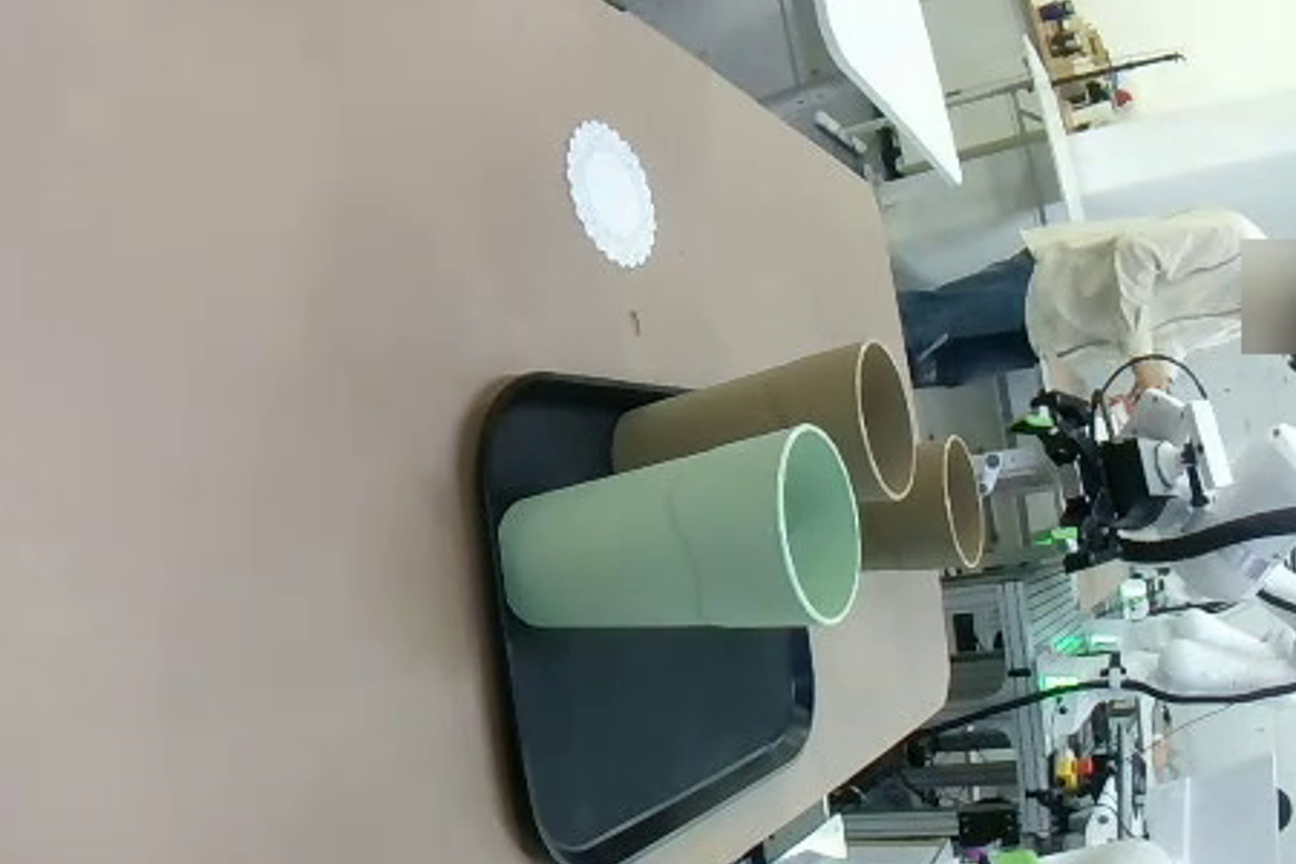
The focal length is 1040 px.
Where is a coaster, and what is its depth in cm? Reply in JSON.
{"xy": [612, 197], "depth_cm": 63.8}
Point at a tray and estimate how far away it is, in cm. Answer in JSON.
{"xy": [640, 767], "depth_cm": 58.1}
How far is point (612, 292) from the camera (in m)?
0.624
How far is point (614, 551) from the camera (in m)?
0.457
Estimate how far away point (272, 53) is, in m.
0.410
